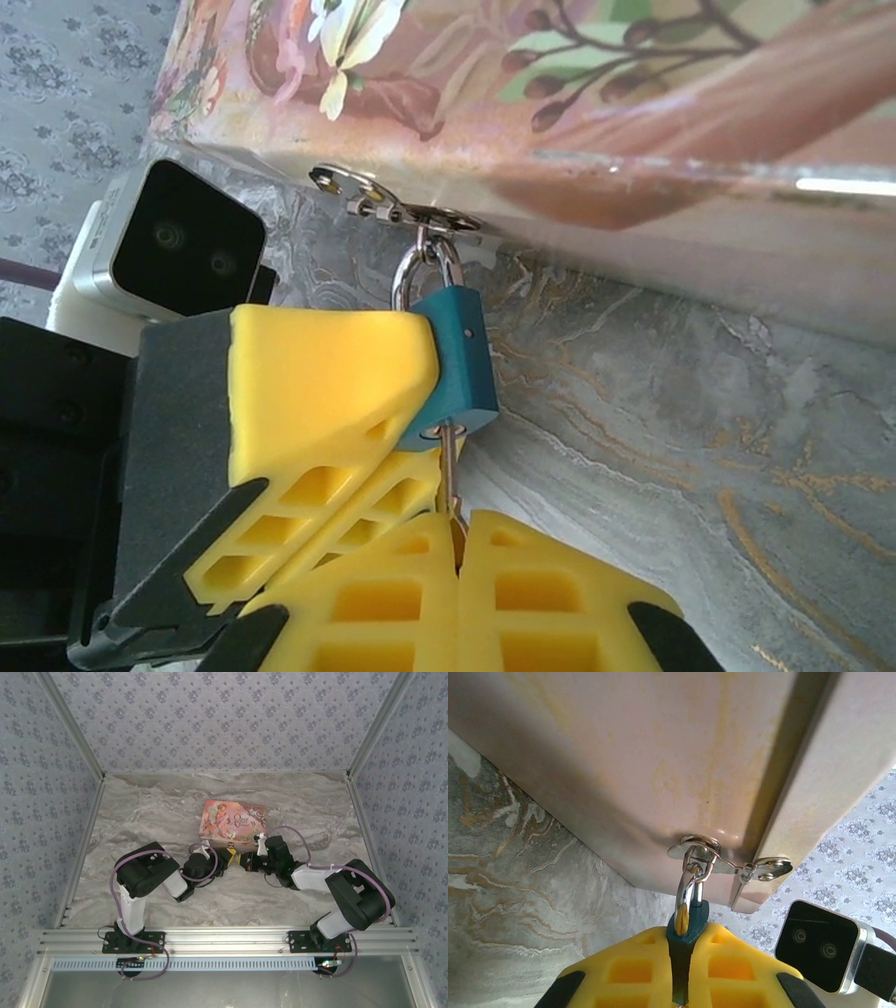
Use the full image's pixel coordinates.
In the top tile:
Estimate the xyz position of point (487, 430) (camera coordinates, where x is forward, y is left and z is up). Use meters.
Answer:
(0.164, -0.011, -0.028)

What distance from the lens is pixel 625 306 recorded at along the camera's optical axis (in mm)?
139

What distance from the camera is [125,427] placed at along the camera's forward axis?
0.123 meters

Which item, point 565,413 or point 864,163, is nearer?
point 864,163

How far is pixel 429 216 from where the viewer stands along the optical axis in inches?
4.32

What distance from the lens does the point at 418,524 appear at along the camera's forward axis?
0.278 ft

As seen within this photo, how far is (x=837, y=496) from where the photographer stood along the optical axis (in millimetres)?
101

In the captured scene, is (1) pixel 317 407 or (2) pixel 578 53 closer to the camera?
(2) pixel 578 53

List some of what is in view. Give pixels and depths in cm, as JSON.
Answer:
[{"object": "padlock", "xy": [459, 368], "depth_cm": 9.8}, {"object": "key", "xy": [449, 469], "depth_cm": 10.4}]

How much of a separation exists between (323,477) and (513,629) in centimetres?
5.2

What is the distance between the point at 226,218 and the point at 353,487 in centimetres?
10.7

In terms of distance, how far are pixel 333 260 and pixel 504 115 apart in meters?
0.181

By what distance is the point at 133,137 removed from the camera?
2.018ft

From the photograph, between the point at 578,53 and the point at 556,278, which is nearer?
the point at 578,53

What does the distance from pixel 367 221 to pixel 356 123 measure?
13.4cm

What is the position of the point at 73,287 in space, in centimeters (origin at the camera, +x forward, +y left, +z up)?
(14.9, 10.4, 1.3)

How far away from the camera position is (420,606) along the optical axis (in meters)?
0.066

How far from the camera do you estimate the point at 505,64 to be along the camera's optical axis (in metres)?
0.077
